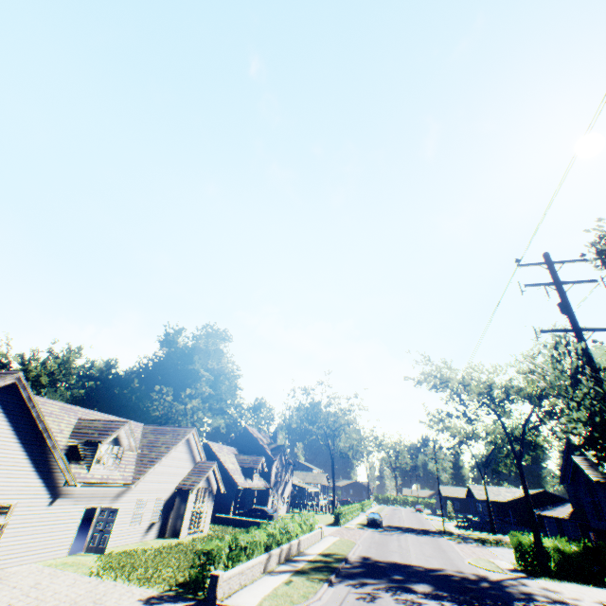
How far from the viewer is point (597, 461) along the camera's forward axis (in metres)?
9.48

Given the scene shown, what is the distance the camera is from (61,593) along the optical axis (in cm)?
1173

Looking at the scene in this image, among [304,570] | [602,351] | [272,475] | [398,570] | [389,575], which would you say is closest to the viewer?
[602,351]

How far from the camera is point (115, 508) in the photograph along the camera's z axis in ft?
59.9

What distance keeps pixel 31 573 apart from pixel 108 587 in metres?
3.94

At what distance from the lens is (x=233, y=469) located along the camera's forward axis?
36.6m

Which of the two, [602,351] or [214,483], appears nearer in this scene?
[602,351]

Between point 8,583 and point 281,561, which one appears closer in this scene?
point 8,583

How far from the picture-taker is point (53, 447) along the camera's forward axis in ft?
51.1

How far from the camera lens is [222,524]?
31094mm

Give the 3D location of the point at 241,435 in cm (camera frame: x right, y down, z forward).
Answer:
(-956, 2067, 4741)

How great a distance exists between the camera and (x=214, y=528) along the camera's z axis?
28094 millimetres

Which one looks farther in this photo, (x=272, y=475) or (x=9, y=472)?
(x=272, y=475)

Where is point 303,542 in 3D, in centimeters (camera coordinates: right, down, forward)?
(4, 1833, 2323)

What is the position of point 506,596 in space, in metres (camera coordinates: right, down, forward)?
(11.09, 16.00, 16.55)

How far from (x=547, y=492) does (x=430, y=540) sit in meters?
32.4

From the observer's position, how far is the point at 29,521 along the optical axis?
14719 mm

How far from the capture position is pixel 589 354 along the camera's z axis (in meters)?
8.76

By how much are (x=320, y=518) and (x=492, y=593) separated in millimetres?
33426

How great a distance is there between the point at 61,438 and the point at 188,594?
12084 mm

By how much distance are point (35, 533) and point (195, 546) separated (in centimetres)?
980

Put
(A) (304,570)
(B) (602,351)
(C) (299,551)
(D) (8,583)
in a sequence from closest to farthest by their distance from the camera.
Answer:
(B) (602,351)
(D) (8,583)
(A) (304,570)
(C) (299,551)

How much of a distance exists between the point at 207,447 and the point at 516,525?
173 feet
